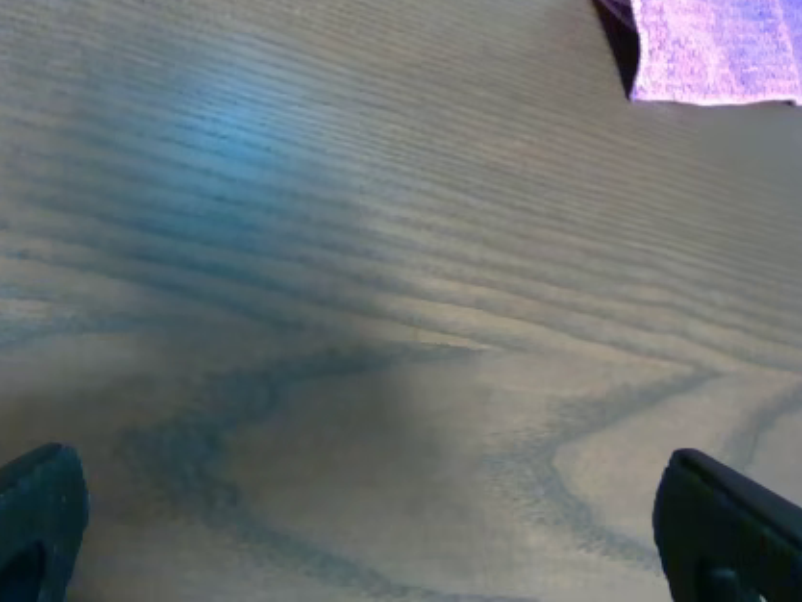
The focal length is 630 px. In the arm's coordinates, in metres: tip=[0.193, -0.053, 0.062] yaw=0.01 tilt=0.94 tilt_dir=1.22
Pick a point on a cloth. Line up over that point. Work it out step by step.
Cloth: pixel (747, 14)
Spot straight below the gripper: (230, 493)
Offset right in the picture ≈ 0.257 m
Offset up in the picture ≈ 0.247 m
Picture right, in the arm's axes = (cos(yaw), sin(yaw)) = (cos(0.01), sin(0.01)) = (1.000, 0.010)
Picture up, in the arm's axes = (-sin(yaw), cos(yaw)) = (-0.010, 1.000)
Move = offset right * picture right + offset up * picture up = 0.257 * (1.000, 0.010) + 0.247 * (-0.010, 1.000) = (0.255, 0.250) m
Target = tip + move = (0.193, -0.053) + (0.255, 0.250) = (0.448, 0.197) m
Distance to move = sqrt(0.255^2 + 0.250^2) = 0.357 m
Already lined up (within 0.02 m)? 0.357 >= 0.02, so no
